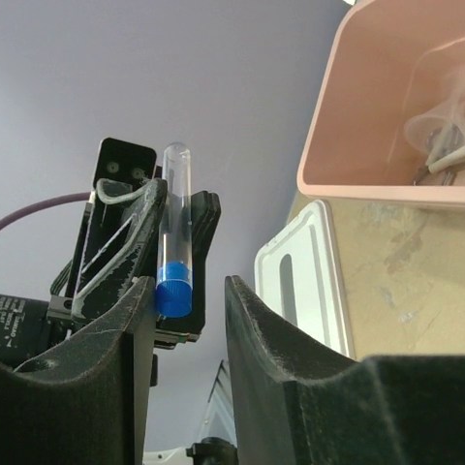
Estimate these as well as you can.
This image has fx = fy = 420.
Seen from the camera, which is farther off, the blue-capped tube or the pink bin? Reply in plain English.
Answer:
As for the blue-capped tube and the pink bin, the farther away is the pink bin.
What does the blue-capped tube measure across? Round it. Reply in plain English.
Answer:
The real width of the blue-capped tube is roughly 1 centimeter.
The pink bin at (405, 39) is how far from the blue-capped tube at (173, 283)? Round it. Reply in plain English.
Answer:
The actual distance between the blue-capped tube at (173, 283) and the pink bin at (405, 39) is close to 46 centimeters.
